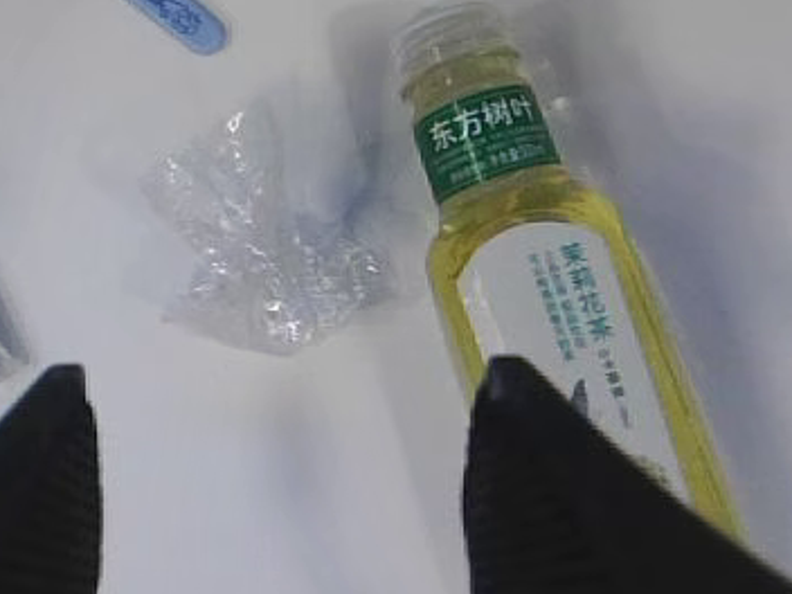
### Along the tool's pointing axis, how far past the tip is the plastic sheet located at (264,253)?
Approx. 24.2 centimetres.

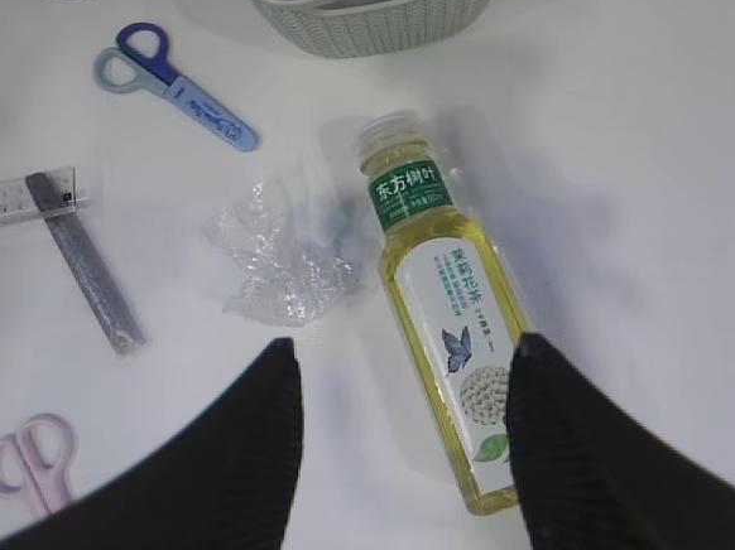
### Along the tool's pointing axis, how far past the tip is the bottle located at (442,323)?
Approx. 15.0 centimetres.

